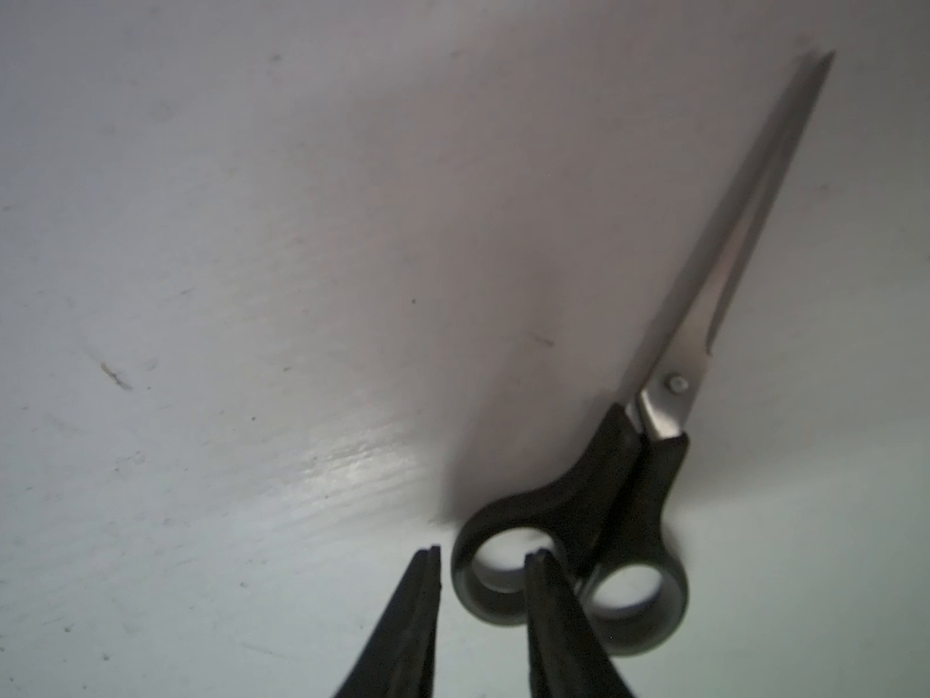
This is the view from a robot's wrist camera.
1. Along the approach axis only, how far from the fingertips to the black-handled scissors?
0.3 in
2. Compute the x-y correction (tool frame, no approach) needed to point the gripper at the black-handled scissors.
Right: 1.2 in, up: 0.4 in
